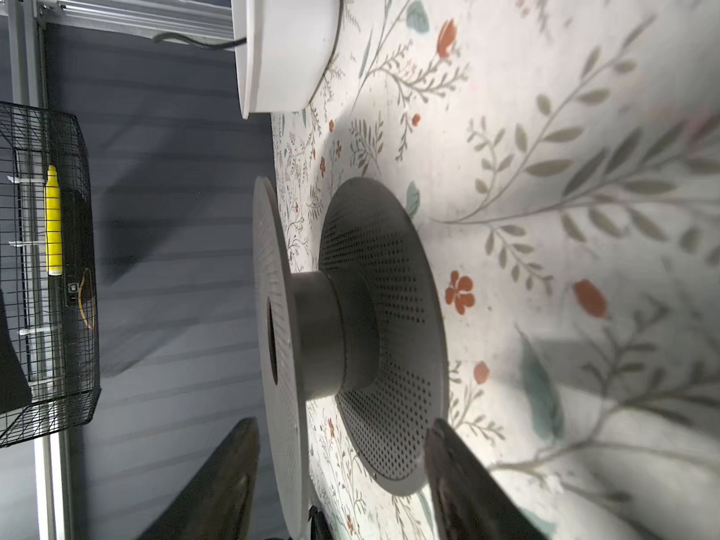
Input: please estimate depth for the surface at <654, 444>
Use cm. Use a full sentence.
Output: The camera sees the surface at <654, 444> at a depth of 7.2 cm.
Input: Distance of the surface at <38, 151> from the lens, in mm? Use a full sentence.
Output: The distance between the lens and the surface at <38, 151> is 429 mm.
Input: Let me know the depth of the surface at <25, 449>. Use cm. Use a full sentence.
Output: The surface at <25, 449> sits 44.1 cm from the camera.
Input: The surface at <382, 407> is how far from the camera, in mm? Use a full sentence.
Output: The surface at <382, 407> lies at roughly 197 mm from the camera.
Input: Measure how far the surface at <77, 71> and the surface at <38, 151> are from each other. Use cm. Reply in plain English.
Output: Straight-line distance, the surface at <77, 71> to the surface at <38, 151>: 15.0 cm.
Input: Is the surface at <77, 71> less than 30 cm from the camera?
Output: No.
